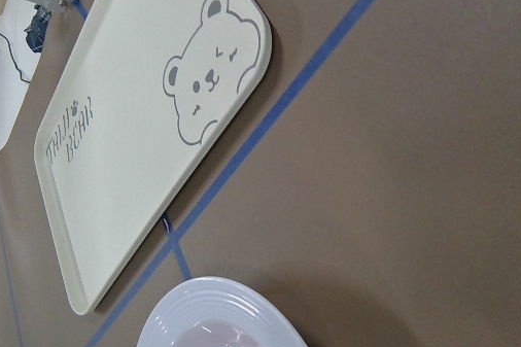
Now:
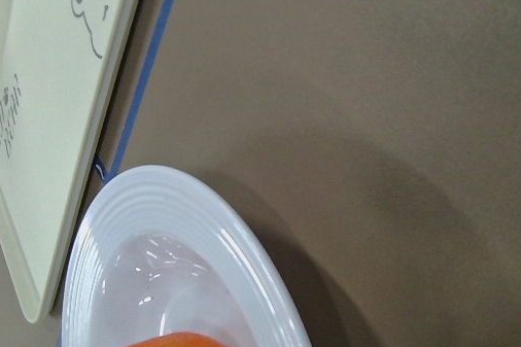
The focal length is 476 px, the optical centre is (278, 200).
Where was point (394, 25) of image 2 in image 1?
[415, 259]
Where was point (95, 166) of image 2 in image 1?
[162, 219]
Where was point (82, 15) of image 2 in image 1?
[173, 97]
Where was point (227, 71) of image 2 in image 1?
[293, 217]
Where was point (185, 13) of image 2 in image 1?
[268, 156]
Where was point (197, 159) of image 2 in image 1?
[256, 262]
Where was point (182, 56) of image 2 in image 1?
[259, 184]
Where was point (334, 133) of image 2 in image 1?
[362, 301]
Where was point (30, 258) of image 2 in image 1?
[79, 256]
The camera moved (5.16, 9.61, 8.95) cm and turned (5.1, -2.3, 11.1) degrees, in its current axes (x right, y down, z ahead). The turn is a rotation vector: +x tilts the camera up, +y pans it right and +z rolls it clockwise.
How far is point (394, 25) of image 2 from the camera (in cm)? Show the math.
Same point in image 1: (415, 259)
Lens distortion: small
With the camera's turn undone = (415, 259) rotated by (-5.1, 2.3, -11.1) degrees = (451, 273)
Parallax in y = 273 - 25 = 248 px
Pixels from centre = 273 - 200 = 73 px
Depth = (focal length × move down - pixels from centre × move ahead) / parallax = (476 × 9.61 - 73 × 8.95) / 248 = (4574.36 - 653.35) / 248 = 3921.01 / 248 = 15.8 cm
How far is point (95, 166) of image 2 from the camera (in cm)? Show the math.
Same point in image 1: (162, 219)
Lens distortion: small
With the camera's turn undone = (162, 219) rotated by (-5.1, 2.3, -11.1) degrees = (191, 281)
Parallax in y = 281 - 166 = 115 px
Pixels from centre = 281 - 200 = 81 px
Depth = (focal length × move down - pixels from centre × move ahead) / parallax = (476 × 9.61 - 81 × 8.95) / 115 = (4574.36 - 724.95) / 115 = 3849.41 / 115 = 33.5 cm
